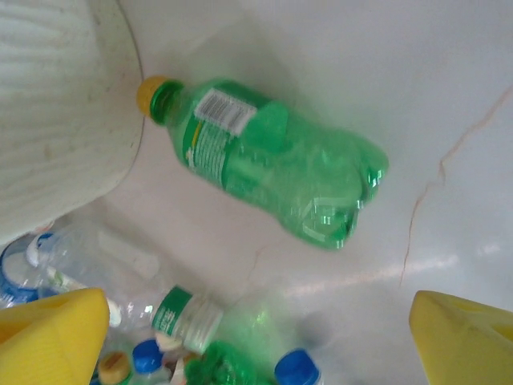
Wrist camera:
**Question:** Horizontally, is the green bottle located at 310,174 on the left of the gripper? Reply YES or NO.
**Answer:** NO

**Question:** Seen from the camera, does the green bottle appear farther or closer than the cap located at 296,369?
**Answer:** closer

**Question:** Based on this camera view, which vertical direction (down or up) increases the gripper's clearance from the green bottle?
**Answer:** down

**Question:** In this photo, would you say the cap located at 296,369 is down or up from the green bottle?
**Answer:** down

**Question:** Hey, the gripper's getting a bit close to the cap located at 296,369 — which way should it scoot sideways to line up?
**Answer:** right

